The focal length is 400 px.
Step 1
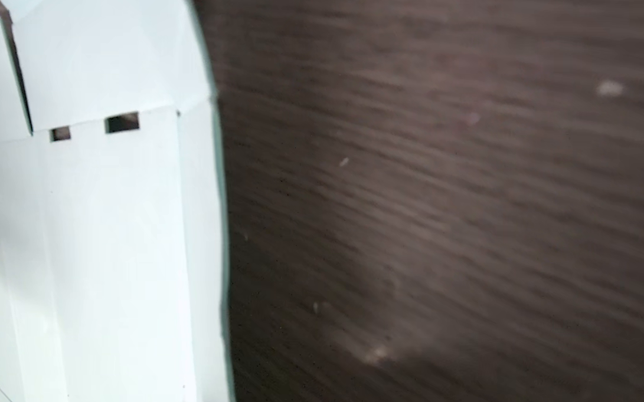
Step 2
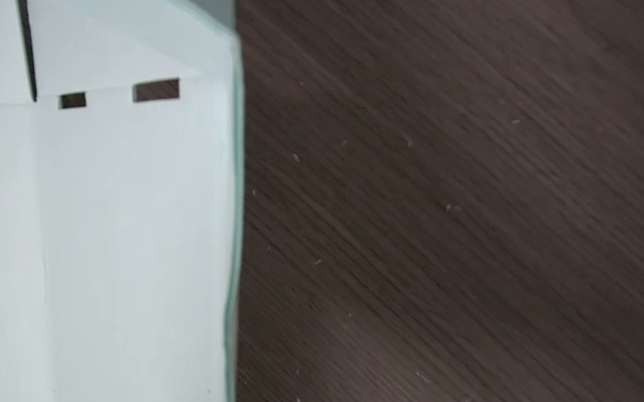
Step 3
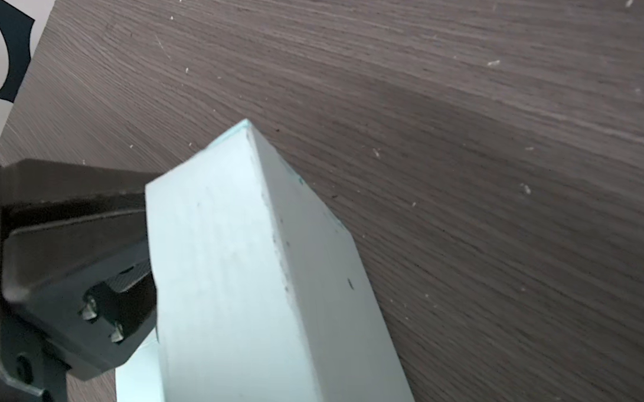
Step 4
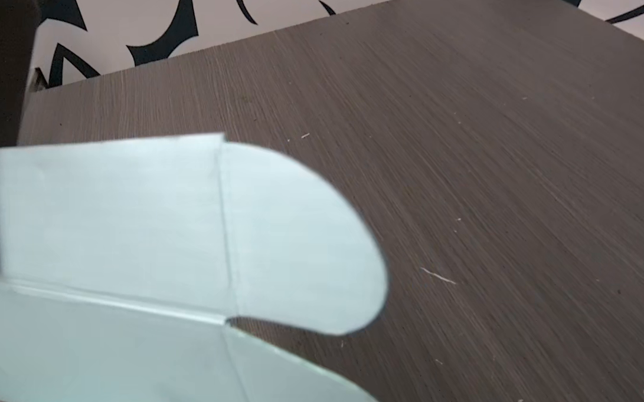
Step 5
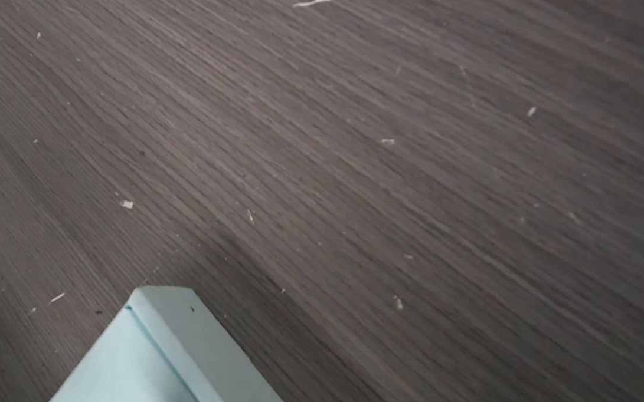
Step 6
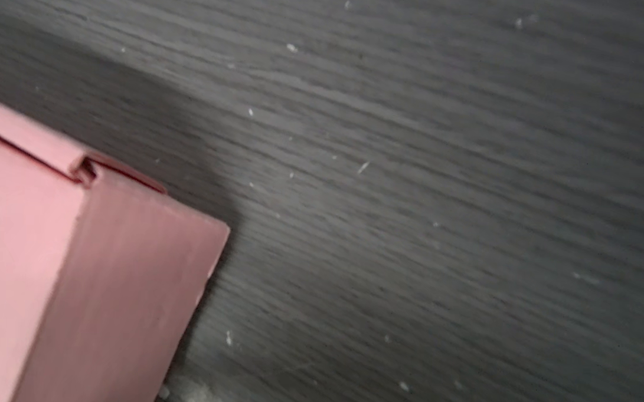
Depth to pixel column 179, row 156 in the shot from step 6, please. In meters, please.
The camera is 0.110 m from pixel column 179, row 156 in the shot from step 6.

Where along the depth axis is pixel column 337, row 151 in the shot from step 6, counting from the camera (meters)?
I'd say 0.108 m.

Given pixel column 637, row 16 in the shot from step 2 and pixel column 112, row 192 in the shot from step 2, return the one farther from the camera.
Pixel column 637, row 16 in the shot from step 2 lies farther out.

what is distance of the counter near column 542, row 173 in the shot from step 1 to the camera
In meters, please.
I'd say 0.071 m.

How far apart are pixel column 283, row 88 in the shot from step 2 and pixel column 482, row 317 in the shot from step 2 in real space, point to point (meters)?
0.101 m

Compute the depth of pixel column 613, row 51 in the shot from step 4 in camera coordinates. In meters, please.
Roughly 0.507 m from the viewpoint.

